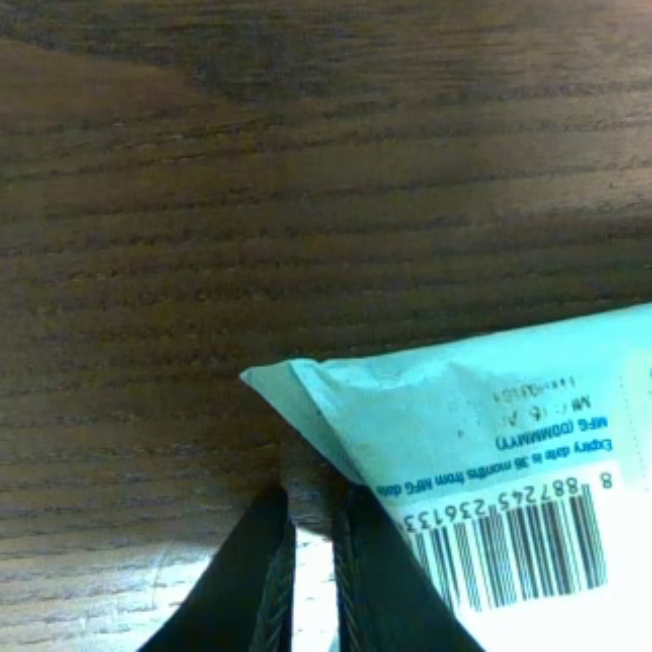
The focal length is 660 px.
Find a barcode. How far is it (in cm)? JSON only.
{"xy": [509, 557], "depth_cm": 7.7}
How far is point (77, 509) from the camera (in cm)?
9.1
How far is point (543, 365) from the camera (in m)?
0.080
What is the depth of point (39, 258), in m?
0.082
